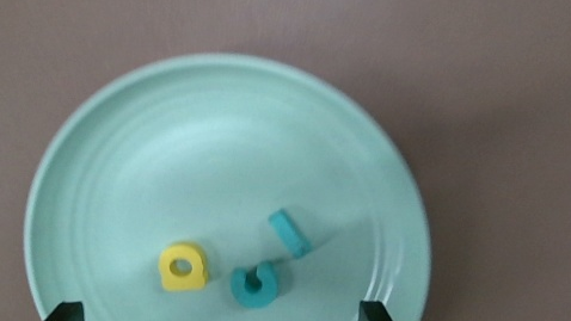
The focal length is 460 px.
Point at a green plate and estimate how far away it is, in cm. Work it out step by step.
Pixel: (93, 155)
Edges: (24, 236), (428, 236)
Apparent span = 428 - 24 = 404 px
True span ≈ 19.6 cm
Distance from the camera = focal length · true span / apparent span = 460 · 19.6 / 404 = 22.3 cm
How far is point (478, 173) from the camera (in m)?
0.23
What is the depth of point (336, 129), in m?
0.22
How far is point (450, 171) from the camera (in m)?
0.23
